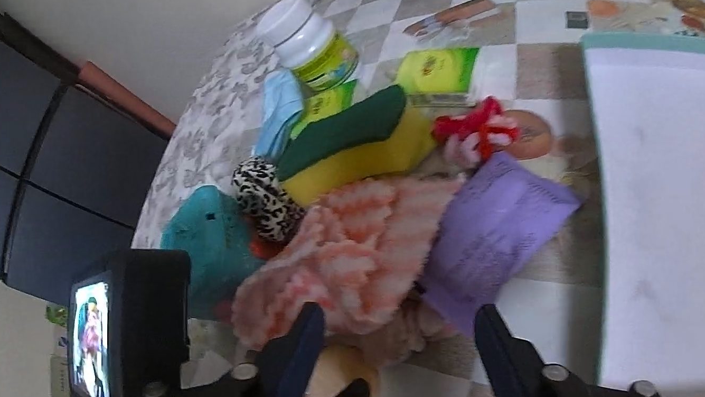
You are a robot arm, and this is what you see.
Operator: To slide the sponge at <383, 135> away from the purple packet at <506, 211>, which way do I push it, right or left, from the camera's view?
a. left b. right
Robot: a
Operator: To make the sponge's bounding box enclose the purple packet at <506, 211> as well, do you extend it on the left or right side?
a. left b. right
Robot: b
Operator: If the picture loses rows of pixels from its bottom, does the sponge outlast the purple packet at <506, 211>?
a. yes b. no
Robot: a
